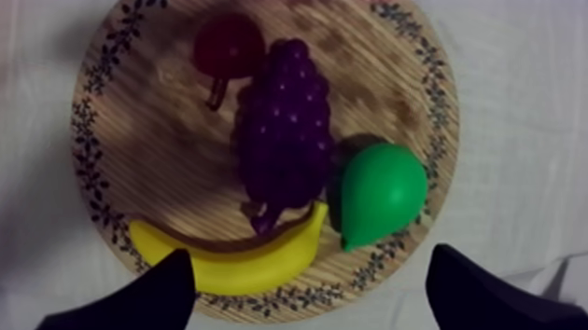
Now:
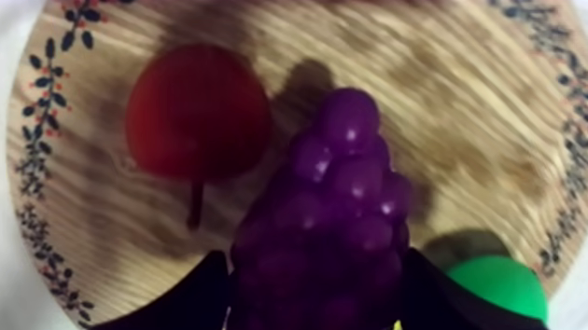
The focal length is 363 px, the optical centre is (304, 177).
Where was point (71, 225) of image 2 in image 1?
[114, 116]
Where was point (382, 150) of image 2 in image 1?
[312, 63]
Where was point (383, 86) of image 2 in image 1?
[315, 49]
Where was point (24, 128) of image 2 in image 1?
[104, 46]
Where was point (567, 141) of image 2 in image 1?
[426, 89]
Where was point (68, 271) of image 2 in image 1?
[98, 154]
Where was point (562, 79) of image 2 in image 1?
[418, 52]
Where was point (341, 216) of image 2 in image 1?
[292, 82]
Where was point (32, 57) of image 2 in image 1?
[124, 5]
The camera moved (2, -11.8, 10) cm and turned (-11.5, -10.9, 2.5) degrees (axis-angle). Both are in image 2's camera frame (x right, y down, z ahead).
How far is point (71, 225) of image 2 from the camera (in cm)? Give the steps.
Same point in image 1: (114, 116)
Lens distortion: too large to triangulate
Depth: about 15.7 cm
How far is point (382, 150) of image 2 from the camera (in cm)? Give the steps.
Same point in image 1: (312, 63)
Lens distortion: small
With the camera's turn undone = (312, 63) rotated by (11.5, 10.9, -2.5) degrees = (379, -30)
Disparity in y = -30 - 150 = -180 px
Pixels from centre = -30 - 177 = -207 px
Depth = (focal length * move down - pixels from centre * move ahead) / disparity = (363 * (-11.8) - (-207) * 10) / (-180) = (-4283.4 - (-2070)) / (-180) = -2213.4 / (-180) = 12.3 cm
